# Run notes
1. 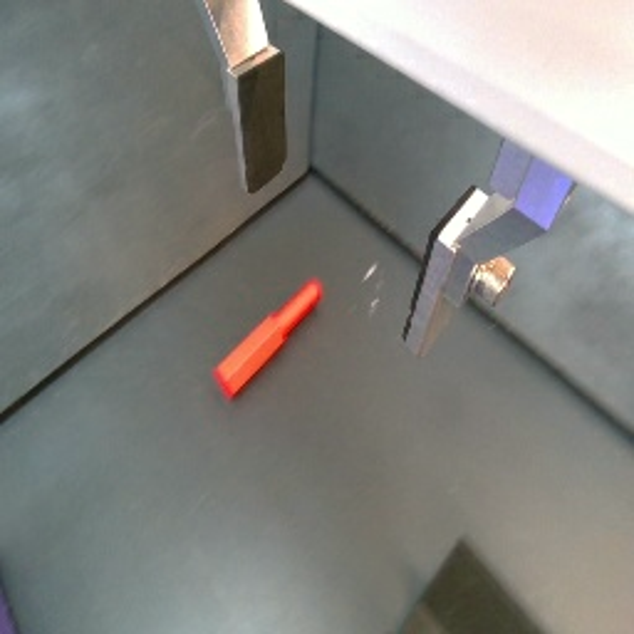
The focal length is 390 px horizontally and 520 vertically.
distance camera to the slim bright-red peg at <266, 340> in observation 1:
0.299m
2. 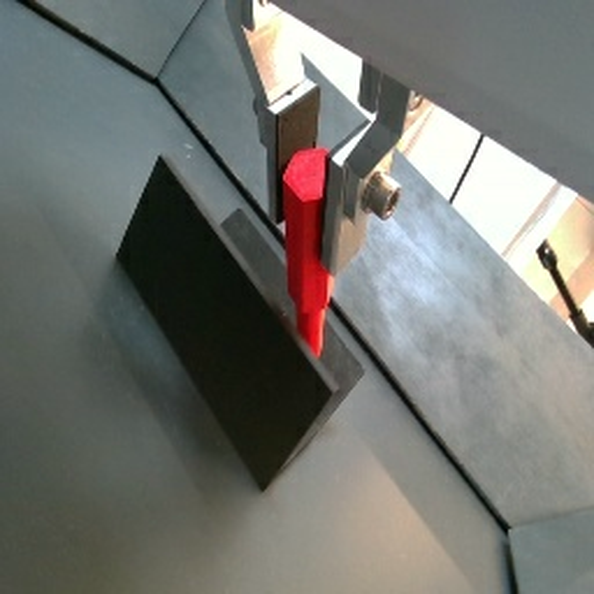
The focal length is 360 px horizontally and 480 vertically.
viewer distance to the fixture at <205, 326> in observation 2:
0.167m
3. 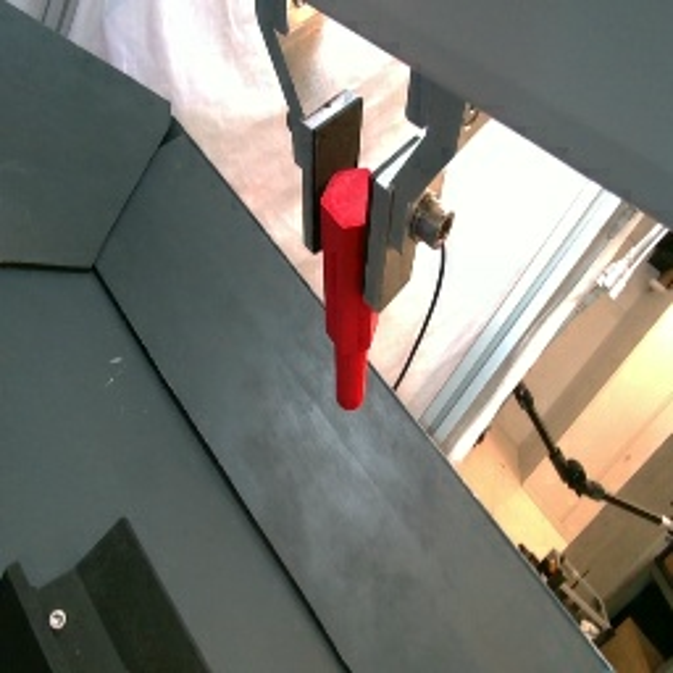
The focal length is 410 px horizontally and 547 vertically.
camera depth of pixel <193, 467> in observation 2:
0.141m
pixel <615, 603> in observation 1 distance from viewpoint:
0.230m
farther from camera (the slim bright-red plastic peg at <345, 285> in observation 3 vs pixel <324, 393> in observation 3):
Pixel <324, 393> in observation 3
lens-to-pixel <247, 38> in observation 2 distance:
0.113m
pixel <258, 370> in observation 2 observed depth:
0.156m
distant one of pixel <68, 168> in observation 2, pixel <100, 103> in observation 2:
Pixel <100, 103> in observation 2
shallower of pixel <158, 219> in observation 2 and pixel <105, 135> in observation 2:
Pixel <158, 219> in observation 2
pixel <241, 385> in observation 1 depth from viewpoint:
0.291m
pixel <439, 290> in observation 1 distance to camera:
0.115m
